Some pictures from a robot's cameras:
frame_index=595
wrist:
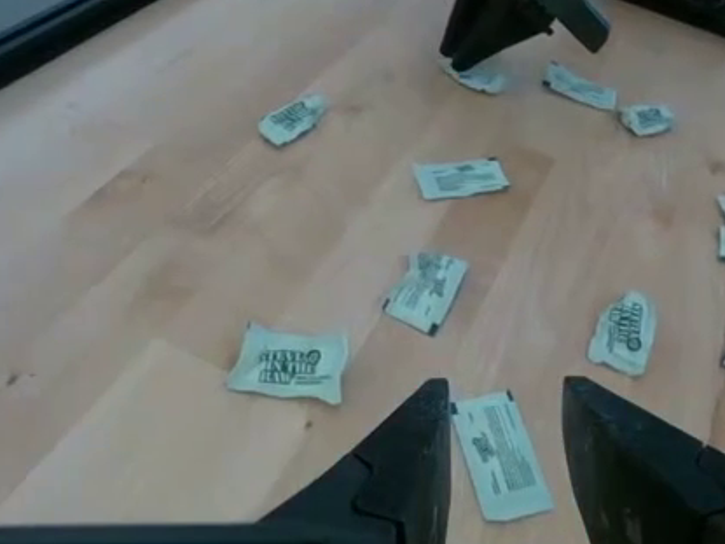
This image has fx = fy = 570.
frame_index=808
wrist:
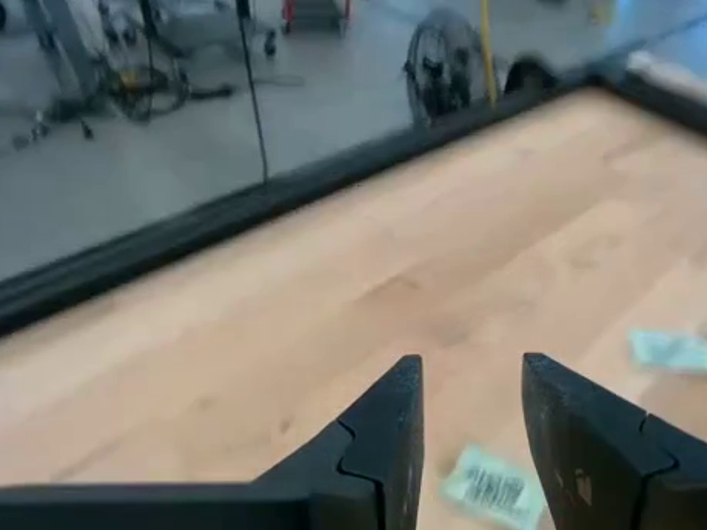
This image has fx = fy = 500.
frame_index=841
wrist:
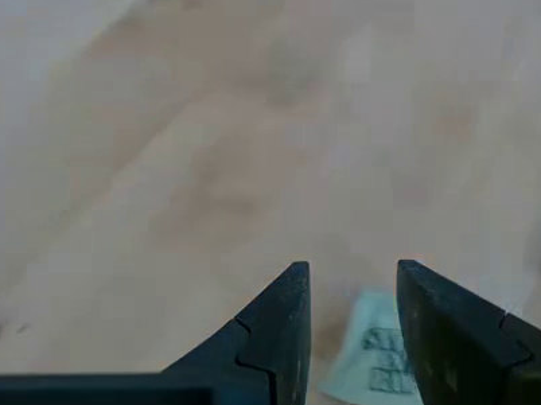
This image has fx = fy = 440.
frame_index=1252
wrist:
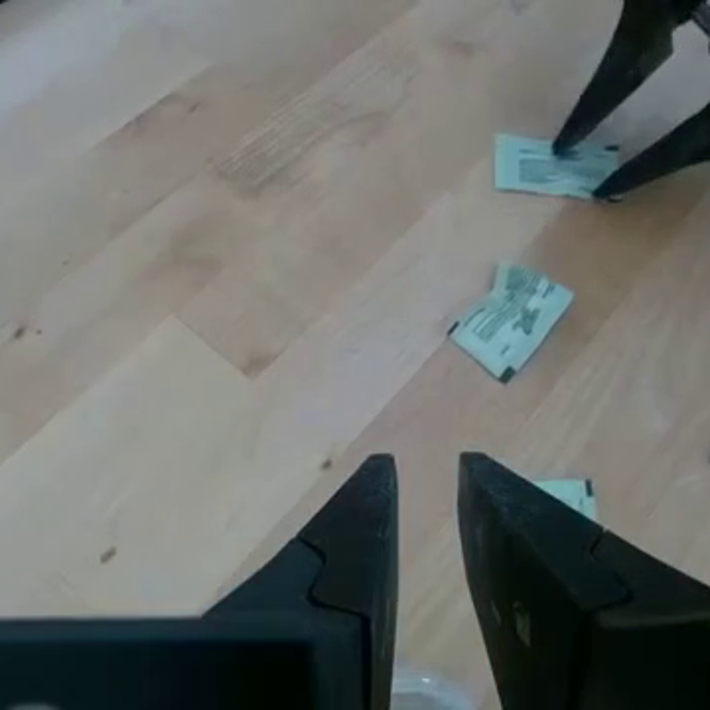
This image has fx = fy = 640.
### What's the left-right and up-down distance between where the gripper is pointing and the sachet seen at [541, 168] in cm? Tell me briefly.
Slide 7.6 cm right and 3.8 cm up.

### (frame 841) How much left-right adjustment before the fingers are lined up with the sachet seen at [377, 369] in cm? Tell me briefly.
1.1 cm right, approximately.

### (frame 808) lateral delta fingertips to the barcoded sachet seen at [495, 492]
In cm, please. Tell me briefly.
3.0 cm right, more or less.

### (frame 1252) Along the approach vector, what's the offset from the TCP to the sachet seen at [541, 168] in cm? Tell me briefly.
Approximately 23.0 cm.

